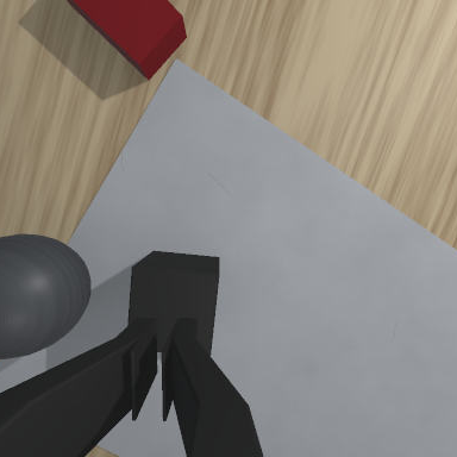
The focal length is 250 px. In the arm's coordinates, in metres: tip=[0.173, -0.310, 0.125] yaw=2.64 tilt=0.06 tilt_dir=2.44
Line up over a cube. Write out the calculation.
Cube: at (175, 293)
Spot straight below the gripper: (179, 313)
Gap right in the image ≈ -0.003 m
Gap up in the image ≈ 0.011 m
Image right, in the arm's axes = (cos(yaw), sin(yaw)) = (cos(2.64), sin(2.64)) = (-0.877, 0.481)
Image up, in the arm's axes = (-sin(yaw), cos(yaw)) = (-0.481, -0.877)
Move = gap right * image right + gap up * image up = -0.003 * (-0.877, 0.481) + 0.011 * (-0.481, -0.877) = (-0.003, -0.011) m
Goal = tip + move = (0.173, -0.310) + (-0.003, -0.011) = (0.170, -0.321) m
Distance to move = sqrt((-0.003)^2 + (-0.011)^2) = 0.011 m
Lined up before moving (within 0.02 m)? 0.011 < 0.02, so yes
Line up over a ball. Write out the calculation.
Ball: at (11, 296)
Spot straight below the gripper: (179, 313)
Gap right in the image ≈ -0.074 m
Gap up in the image ≈ 0.016 m
Image right, in the arm's axes = (cos(yaw), sin(yaw)) = (cos(2.64), sin(2.64)) = (-0.877, 0.481)
Image up, in the arm's axes = (-sin(yaw), cos(yaw)) = (-0.481, -0.877)
Move = gap right * image right + gap up * image up = -0.074 * (-0.877, 0.481) + 0.016 * (-0.481, -0.877) = (0.057, -0.050) m
Goal = tip + move = (0.173, -0.310) + (0.057, -0.050) = (0.230, -0.360) m
Distance to move = sqrt(0.057^2 + (-0.050)^2) = 0.076 m
Lined up before moving (within 0.02 m)? 0.076 >= 0.02, so no
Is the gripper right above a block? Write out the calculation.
Block: at (137, 29)
Spot straight below the gripper: (179, 313)
Gap right in the image ≈ -0.026 m
Gap up in the image ≈ 0.158 m
Image right, in the arm's axes = (cos(yaw), sin(yaw)) = (cos(2.64), sin(2.64)) = (-0.877, 0.481)
Image up, in the arm's axes = (-sin(yaw), cos(yaw)) = (-0.481, -0.877)
Move = gap right * image right + gap up * image up = -0.026 * (-0.877, 0.481) + 0.158 * (-0.481, -0.877) = (-0.053, -0.151) m
Goal = tip + move = (0.173, -0.310) + (-0.053, -0.151) = (0.120, -0.461) m
Distance to move = sqrt((-0.053)^2 + (-0.151)^2) = 0.160 m
Lined up (within 0.02 m)? 0.160 >= 0.02, so no
